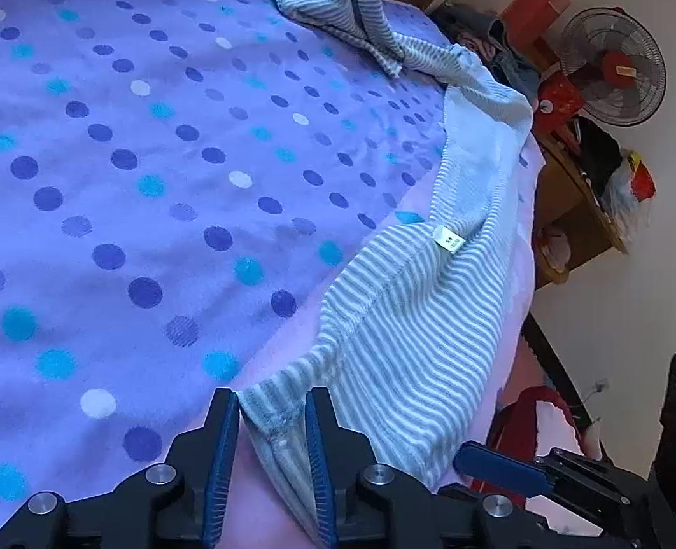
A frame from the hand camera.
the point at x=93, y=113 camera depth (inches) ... 6.1
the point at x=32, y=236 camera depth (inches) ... 4.6
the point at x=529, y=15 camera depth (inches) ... 41.0
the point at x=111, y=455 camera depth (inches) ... 4.1
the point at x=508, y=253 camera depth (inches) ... 12.1
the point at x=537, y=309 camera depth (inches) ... 80.5
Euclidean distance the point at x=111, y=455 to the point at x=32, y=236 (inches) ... 3.5
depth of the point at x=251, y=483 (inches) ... 5.1
